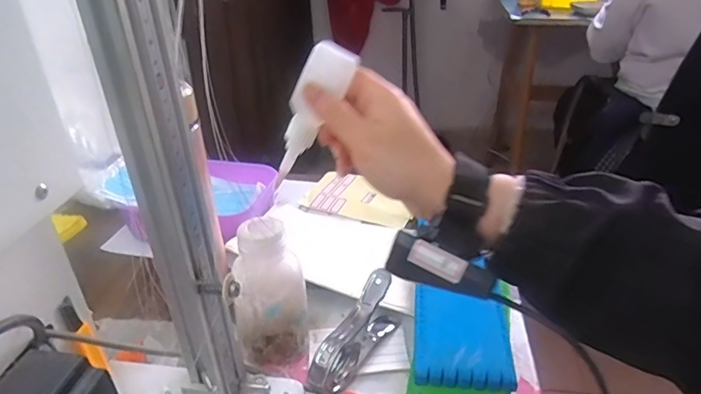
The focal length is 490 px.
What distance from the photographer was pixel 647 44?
1087mm

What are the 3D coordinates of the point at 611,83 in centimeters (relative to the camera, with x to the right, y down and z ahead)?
(66.5, -28.8, 123.9)

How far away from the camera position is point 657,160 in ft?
3.864

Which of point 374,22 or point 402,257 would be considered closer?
point 402,257

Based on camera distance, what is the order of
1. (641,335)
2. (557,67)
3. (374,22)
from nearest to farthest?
1. (641,335)
2. (557,67)
3. (374,22)

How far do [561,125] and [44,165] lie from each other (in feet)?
4.999

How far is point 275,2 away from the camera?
1.563 meters

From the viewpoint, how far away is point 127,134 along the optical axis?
25.0 centimetres

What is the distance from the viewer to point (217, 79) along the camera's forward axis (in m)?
1.280

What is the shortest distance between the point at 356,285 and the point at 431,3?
1.481m

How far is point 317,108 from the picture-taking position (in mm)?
341

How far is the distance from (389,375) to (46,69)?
13.34 inches

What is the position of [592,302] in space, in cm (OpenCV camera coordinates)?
(15.1, 6.6, 30.4)

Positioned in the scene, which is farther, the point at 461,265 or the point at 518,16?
the point at 518,16

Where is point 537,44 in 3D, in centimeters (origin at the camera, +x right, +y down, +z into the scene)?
(61.7, -50.3, 160.8)

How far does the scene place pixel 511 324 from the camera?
0.452m

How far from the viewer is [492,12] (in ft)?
5.584

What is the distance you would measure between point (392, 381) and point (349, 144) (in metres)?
0.212

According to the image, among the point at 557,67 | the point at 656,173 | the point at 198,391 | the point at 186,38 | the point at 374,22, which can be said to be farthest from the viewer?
the point at 374,22

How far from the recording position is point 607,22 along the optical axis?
112.6cm

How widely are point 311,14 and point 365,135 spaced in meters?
1.738

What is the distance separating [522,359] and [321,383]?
180 millimetres

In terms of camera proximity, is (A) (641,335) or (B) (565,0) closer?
(A) (641,335)
